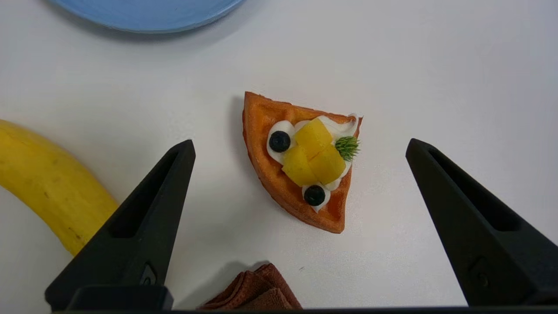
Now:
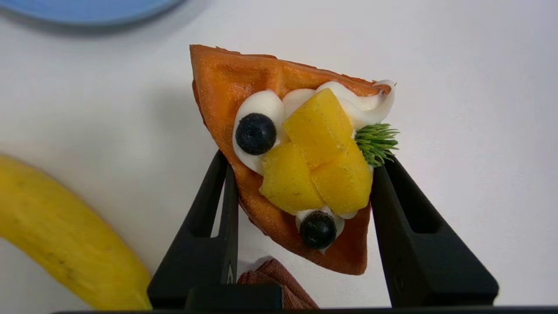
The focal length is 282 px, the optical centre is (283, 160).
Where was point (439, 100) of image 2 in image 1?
[442, 133]
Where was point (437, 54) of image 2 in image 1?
[444, 91]
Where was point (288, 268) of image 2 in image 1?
[283, 275]
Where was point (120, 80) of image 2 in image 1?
[152, 82]
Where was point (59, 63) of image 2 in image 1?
[101, 61]
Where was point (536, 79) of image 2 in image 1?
[535, 124]
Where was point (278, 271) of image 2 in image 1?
[273, 275]
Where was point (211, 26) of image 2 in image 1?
[239, 44]
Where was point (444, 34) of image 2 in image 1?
[452, 73]
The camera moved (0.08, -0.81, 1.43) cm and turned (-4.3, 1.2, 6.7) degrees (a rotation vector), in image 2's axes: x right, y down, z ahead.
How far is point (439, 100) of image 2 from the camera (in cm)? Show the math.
Same point in image 1: (442, 133)
Lens distortion: small
With the camera's turn undone = (442, 133) rotated by (4.3, -1.2, -6.7) degrees = (431, 94)
Shift in x = 431 − 439 = -8 px, too small to triangulate
Estimated depth ≈ 21.5 cm
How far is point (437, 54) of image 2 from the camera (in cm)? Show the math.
Same point in image 1: (444, 91)
Lens distortion: small
With the camera's turn undone = (444, 91) rotated by (4.3, -1.2, -6.7) degrees = (430, 51)
Shift in x = 430 − 437 = -7 px, too small to triangulate
Estimated depth ≈ 21.7 cm
